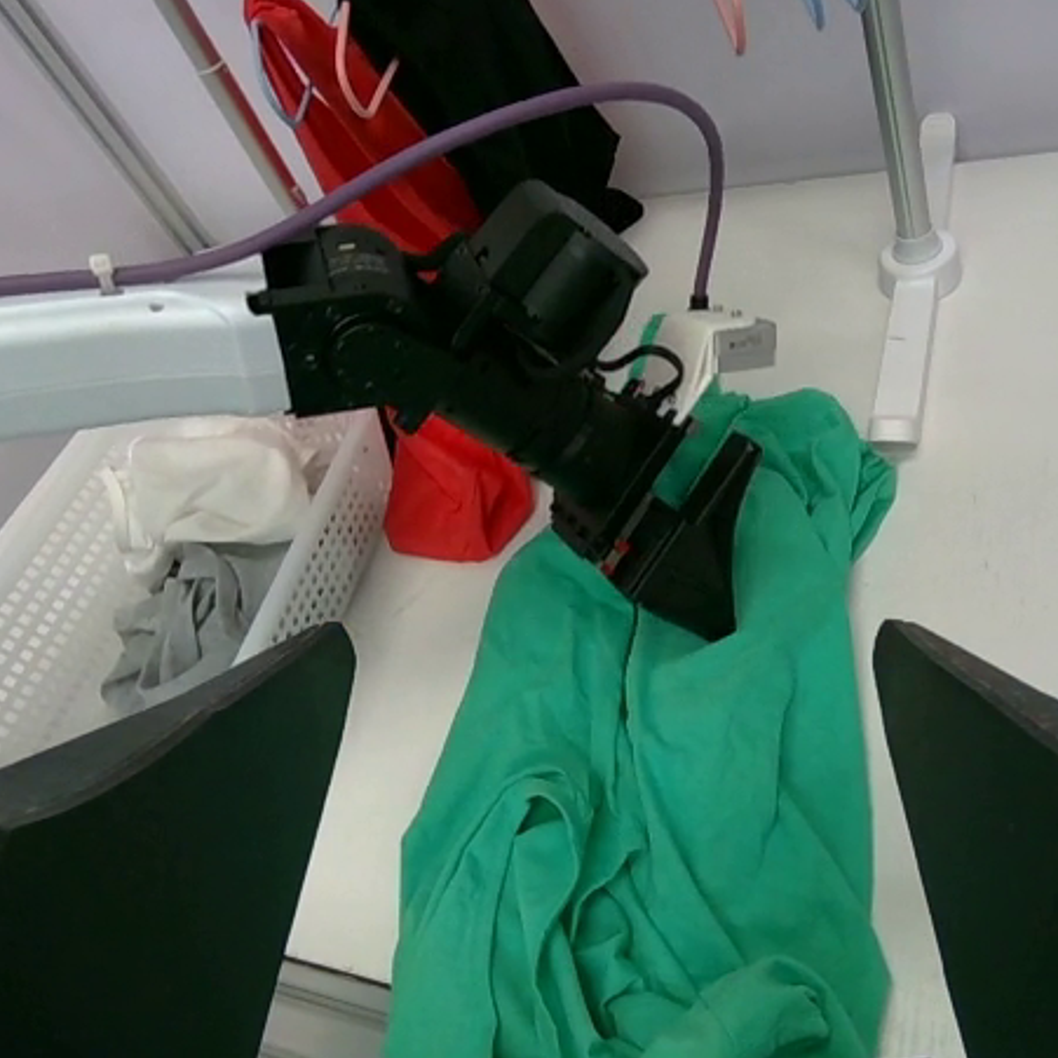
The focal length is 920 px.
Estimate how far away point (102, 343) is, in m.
0.35
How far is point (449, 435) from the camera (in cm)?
68.0
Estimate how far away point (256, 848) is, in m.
0.11
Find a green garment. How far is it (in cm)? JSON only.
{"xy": [639, 850], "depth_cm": 45.0}
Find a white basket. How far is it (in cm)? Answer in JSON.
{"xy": [8, 681], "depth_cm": 64.2}
